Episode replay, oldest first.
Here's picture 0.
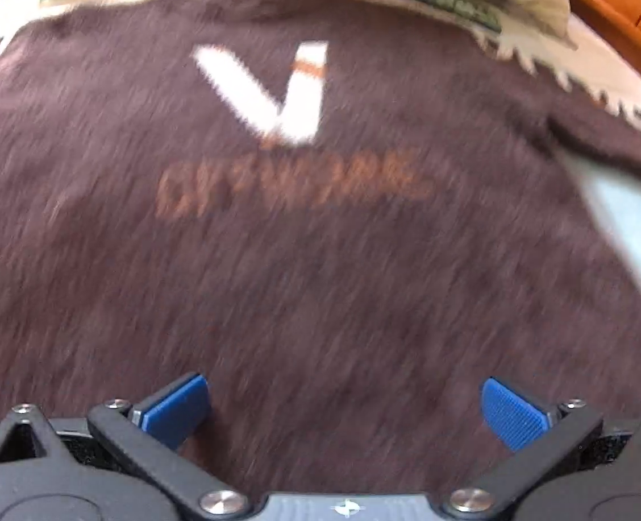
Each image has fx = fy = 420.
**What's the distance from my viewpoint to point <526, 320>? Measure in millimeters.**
Roughly 201 millimetres.

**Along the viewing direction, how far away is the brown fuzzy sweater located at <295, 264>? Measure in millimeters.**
Around 195 millimetres.

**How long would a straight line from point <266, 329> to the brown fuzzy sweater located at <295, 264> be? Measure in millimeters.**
36 millimetres

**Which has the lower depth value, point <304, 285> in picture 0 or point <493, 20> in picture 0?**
Point <304, 285> in picture 0 is closer to the camera.

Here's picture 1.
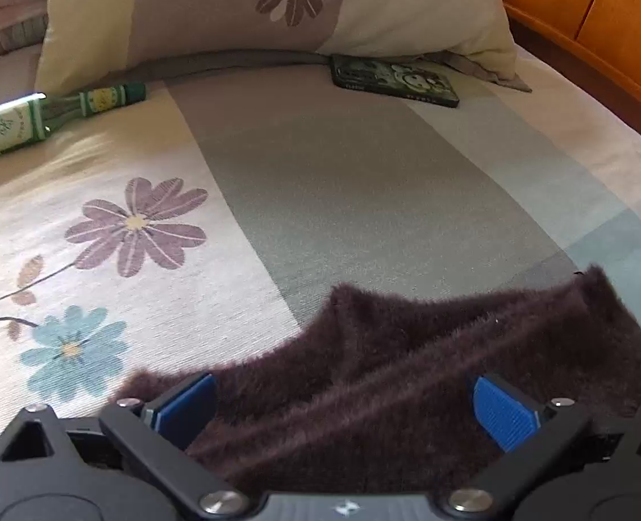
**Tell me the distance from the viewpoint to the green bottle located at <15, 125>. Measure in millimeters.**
Depth: 318 millimetres.

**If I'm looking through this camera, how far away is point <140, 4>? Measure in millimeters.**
About 354 millimetres.

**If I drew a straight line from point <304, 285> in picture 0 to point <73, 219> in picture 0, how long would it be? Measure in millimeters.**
approx 121 millimetres

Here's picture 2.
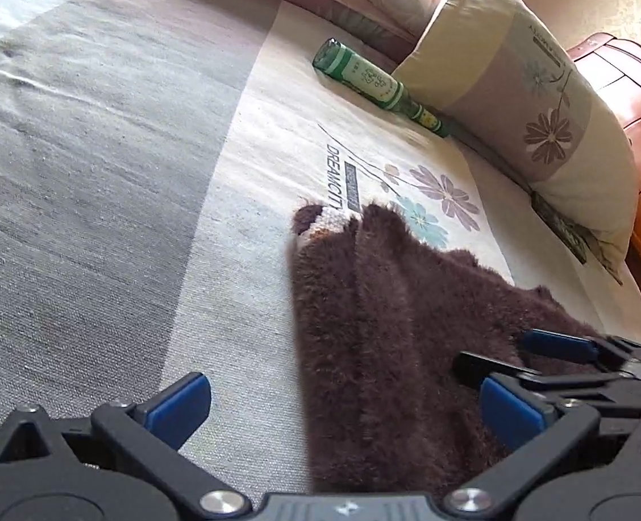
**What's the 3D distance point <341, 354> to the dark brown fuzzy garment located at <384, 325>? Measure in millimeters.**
Around 27 millimetres, point to point.

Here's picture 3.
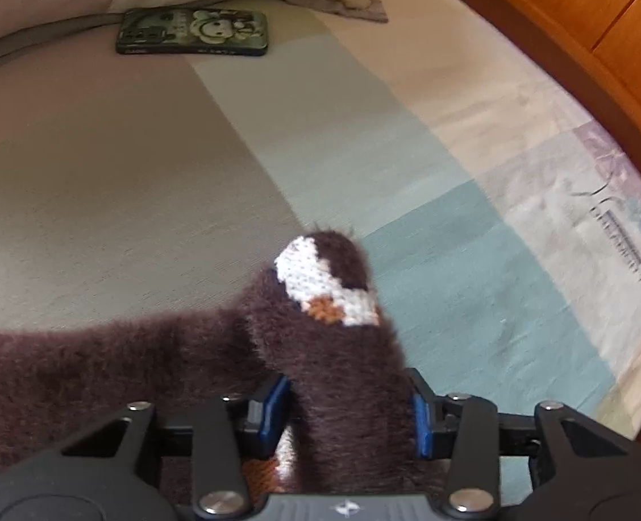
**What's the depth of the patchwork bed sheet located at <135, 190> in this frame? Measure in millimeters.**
Roughly 293 millimetres from the viewpoint.

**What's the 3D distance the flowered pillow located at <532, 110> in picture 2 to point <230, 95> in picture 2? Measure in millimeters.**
They're about 526 millimetres apart.

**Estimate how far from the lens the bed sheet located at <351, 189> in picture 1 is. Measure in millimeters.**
About 344 millimetres from the camera.

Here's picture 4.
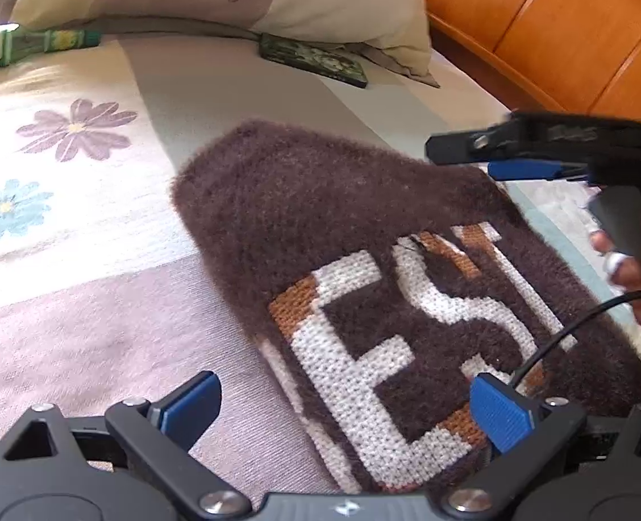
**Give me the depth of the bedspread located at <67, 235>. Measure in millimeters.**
240 millimetres or so.

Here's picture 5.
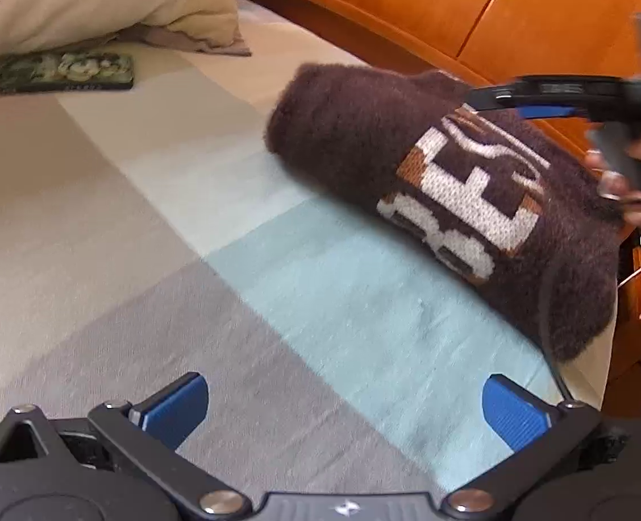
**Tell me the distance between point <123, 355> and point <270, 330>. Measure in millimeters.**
That's roughly 78 millimetres.

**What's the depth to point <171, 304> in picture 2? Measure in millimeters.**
Approximately 207 millimetres.

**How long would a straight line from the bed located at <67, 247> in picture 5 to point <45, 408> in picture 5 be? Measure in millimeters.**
~91 millimetres

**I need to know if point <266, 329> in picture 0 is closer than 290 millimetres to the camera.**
yes

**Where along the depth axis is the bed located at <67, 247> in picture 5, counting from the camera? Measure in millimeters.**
Roughly 201 millimetres from the viewpoint.

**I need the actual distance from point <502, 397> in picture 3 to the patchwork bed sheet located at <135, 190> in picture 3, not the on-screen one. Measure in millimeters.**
They're about 315 millimetres apart.

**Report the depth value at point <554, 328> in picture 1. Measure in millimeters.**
Roughly 219 millimetres from the viewpoint.

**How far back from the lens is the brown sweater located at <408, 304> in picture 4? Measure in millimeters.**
The camera is 192 millimetres from the brown sweater located at <408, 304> in picture 4.

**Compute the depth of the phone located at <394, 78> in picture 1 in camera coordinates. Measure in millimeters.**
483 millimetres.

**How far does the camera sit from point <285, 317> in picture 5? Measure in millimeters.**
It's roughly 230 millimetres from the lens.

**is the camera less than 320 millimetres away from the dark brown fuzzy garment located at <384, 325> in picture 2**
yes

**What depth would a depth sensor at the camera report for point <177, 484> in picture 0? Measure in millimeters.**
I'd estimate 66 millimetres.

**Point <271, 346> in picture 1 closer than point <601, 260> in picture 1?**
yes

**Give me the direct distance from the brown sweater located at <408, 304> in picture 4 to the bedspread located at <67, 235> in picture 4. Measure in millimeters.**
I get 215 millimetres.

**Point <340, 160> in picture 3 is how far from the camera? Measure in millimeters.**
Depth: 349 millimetres.

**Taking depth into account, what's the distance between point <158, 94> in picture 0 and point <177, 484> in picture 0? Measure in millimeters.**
~251 millimetres

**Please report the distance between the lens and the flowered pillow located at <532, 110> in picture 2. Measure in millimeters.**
It's 626 millimetres away.

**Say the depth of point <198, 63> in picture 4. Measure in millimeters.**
The camera is 442 millimetres from point <198, 63> in picture 4.

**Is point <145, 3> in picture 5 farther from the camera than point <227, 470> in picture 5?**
yes

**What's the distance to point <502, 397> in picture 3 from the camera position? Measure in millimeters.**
Maybe 281 millimetres.

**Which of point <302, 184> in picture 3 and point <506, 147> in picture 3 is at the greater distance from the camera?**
That's point <506, 147> in picture 3.

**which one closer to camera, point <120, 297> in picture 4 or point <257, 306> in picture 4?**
It's point <257, 306> in picture 4.

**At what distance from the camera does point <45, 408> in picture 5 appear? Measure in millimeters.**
Point <45, 408> in picture 5 sits about 146 millimetres away.

